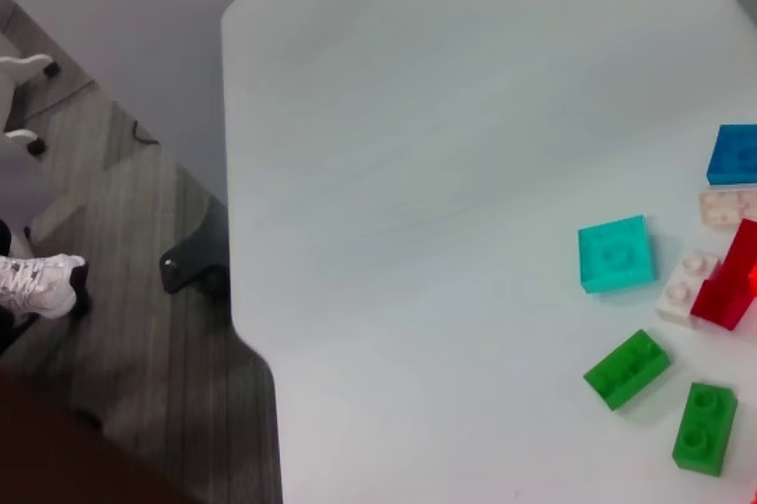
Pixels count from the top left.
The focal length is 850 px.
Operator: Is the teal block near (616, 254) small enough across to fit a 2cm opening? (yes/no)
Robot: No
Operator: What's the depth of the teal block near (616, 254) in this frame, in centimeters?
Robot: 38.4cm
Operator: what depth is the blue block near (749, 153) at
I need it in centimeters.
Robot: 38.5cm
